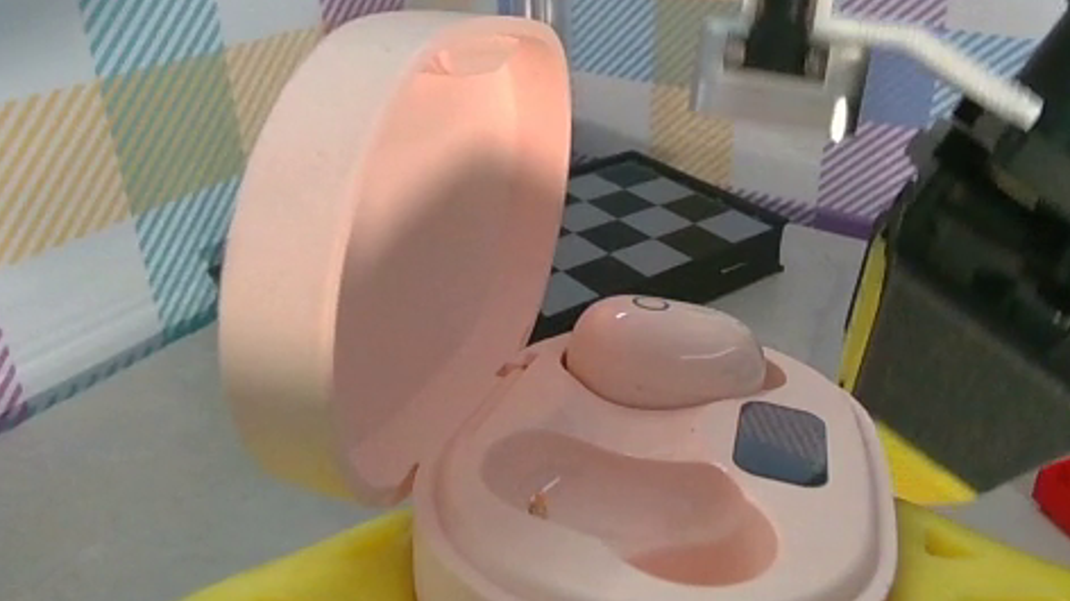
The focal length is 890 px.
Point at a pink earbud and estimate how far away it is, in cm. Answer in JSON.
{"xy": [649, 354], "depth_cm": 8.5}
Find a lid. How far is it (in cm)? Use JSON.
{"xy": [402, 196], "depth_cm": 8.1}
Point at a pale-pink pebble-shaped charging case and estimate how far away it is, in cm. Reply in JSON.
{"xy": [633, 599], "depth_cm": 5.7}
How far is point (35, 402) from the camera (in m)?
0.518
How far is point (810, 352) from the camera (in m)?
0.577
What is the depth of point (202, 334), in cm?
57.4
